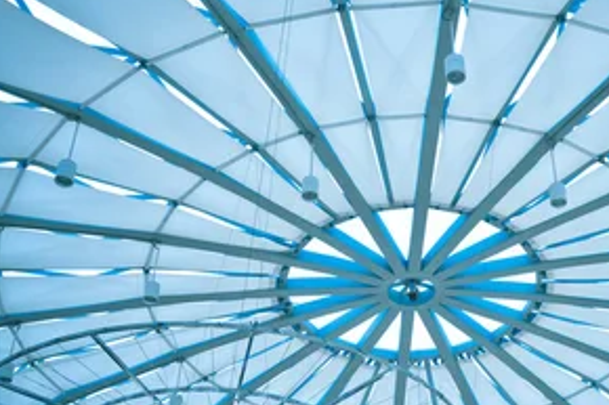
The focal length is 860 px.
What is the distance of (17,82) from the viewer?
19552 millimetres

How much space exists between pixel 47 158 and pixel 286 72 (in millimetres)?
6432

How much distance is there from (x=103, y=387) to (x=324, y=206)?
8.85 m

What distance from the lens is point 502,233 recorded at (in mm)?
25166

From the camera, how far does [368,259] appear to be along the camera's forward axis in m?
24.4

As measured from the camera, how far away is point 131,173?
22.4 metres

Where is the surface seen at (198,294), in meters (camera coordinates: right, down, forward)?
(-3.04, 2.71, 25.52)

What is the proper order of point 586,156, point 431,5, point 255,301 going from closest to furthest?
point 431,5, point 586,156, point 255,301

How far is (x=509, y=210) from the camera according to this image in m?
24.0

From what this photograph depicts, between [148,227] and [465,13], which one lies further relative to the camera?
[148,227]

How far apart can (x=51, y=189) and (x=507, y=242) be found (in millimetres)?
11944

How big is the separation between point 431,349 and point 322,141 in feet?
37.9

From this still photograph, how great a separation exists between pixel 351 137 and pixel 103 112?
5.87m

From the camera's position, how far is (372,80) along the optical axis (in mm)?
19864

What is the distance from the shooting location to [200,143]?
21.7 metres

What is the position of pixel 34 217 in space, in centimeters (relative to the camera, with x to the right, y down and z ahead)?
(-694, 43, 2354)

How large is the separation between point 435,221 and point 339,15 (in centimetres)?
939

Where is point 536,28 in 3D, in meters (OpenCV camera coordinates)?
(4.88, -3.67, 18.00)

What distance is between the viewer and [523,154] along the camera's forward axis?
71.1ft

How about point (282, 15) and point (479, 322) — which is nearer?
point (282, 15)

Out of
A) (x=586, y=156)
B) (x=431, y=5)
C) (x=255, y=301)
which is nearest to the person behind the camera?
(x=431, y=5)

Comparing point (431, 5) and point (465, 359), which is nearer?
point (431, 5)

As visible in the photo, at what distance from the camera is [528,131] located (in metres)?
20.9
